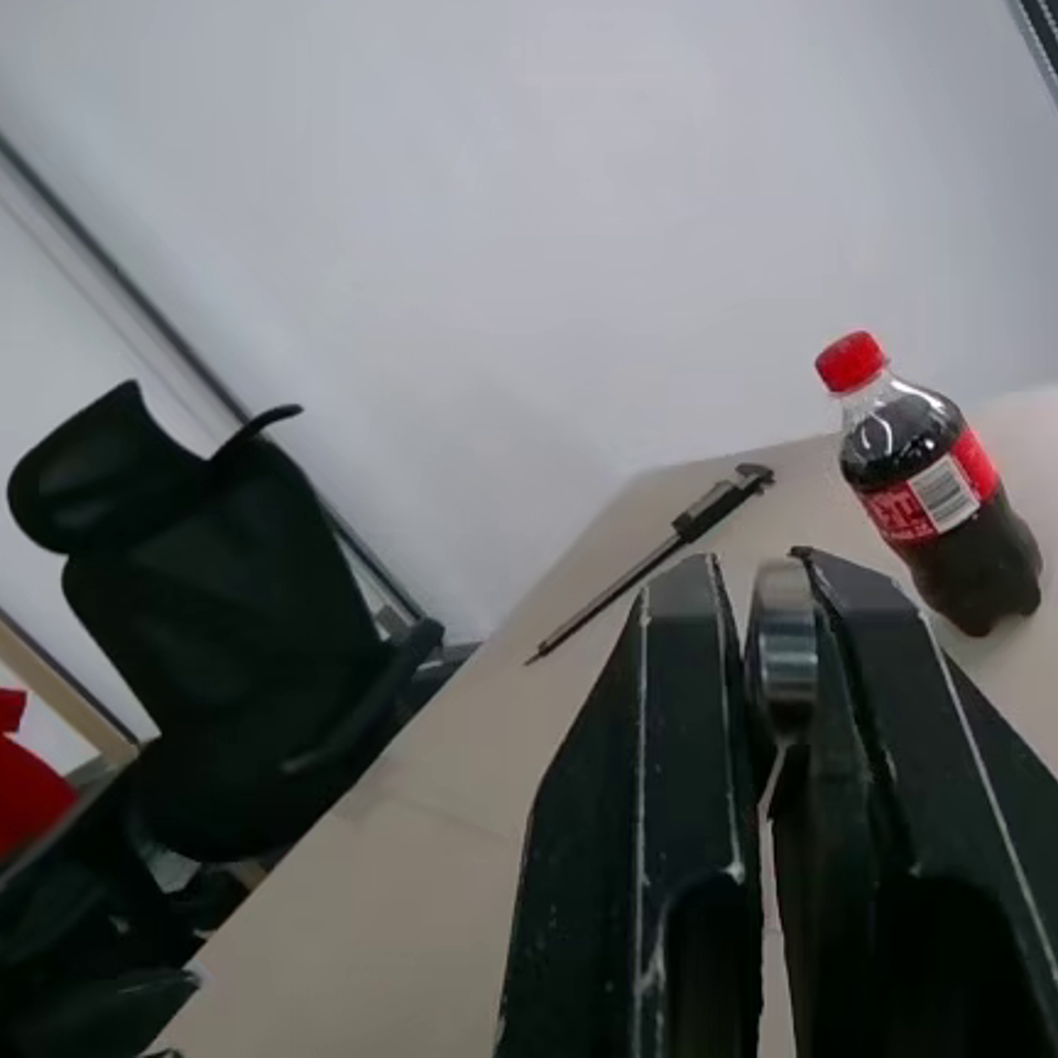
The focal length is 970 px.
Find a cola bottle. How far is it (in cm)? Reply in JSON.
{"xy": [919, 468], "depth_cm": 41.1}
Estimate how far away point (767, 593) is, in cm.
8.3
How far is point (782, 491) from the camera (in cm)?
72.3
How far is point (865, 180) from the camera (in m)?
0.849
